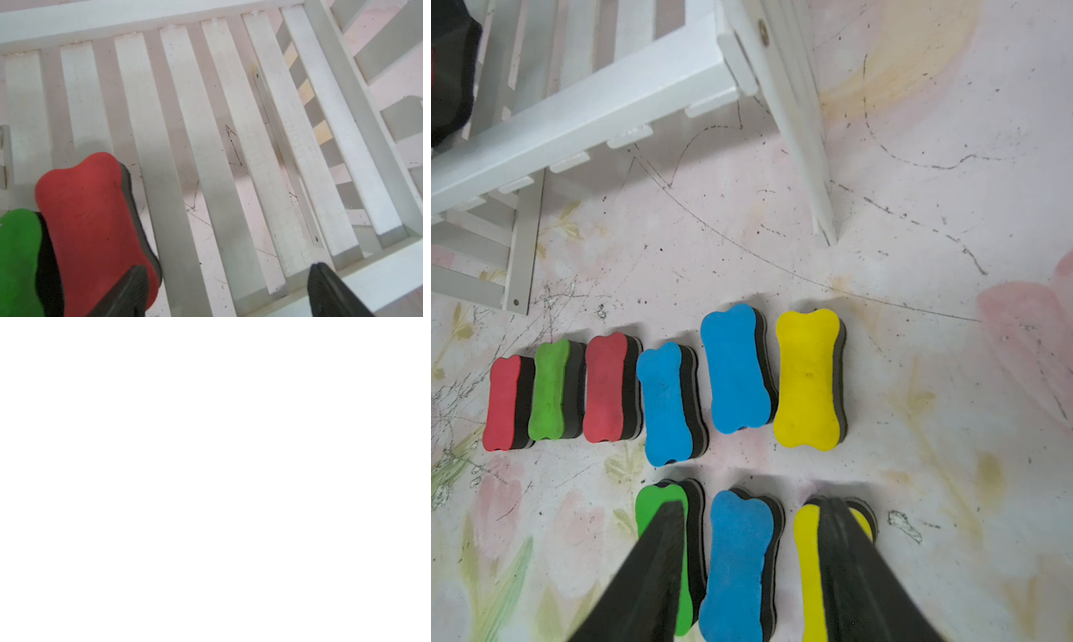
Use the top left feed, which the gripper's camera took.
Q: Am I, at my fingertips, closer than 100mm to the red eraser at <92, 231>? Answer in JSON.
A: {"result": true}
